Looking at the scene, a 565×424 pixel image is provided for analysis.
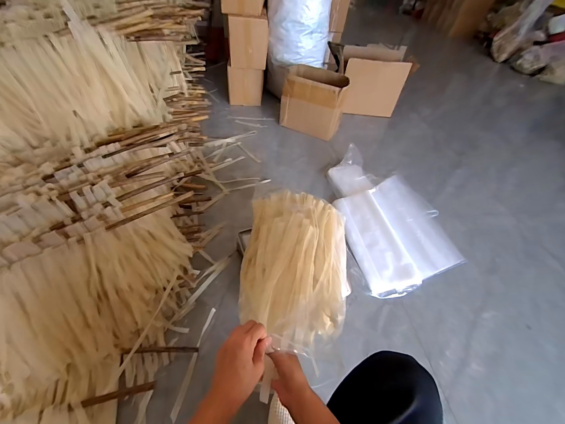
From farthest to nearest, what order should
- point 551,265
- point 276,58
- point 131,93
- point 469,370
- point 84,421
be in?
point 276,58 → point 551,265 → point 131,93 → point 469,370 → point 84,421

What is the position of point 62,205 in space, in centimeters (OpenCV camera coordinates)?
(-59.5, -1.9, 69.2)

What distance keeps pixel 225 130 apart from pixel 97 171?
1.125m

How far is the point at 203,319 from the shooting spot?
0.823 m

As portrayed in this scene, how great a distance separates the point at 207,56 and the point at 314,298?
7.860ft

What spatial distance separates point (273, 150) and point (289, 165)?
14.0 centimetres

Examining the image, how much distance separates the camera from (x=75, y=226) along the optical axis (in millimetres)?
681

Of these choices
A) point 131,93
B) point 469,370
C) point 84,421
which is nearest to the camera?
point 84,421

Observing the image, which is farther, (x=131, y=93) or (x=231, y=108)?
(x=231, y=108)

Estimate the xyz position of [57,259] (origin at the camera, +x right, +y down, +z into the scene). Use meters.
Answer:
(-0.574, 0.121, 0.652)

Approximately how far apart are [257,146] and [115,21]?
81.5cm

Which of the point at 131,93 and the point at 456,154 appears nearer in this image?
the point at 131,93

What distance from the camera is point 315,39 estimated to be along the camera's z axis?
158.4cm

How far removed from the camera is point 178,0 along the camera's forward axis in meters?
1.568

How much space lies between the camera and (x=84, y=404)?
2.009 feet

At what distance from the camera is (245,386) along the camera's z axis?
36.9 centimetres

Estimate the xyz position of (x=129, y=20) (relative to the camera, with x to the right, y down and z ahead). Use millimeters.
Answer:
(-524, -656, 871)

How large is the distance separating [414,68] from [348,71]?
0.525m

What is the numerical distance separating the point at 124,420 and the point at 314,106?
59.66 inches

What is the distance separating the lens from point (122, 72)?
911 mm

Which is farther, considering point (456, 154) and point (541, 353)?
point (456, 154)

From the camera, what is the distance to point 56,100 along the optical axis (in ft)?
2.633

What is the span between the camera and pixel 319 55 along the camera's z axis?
1641 mm
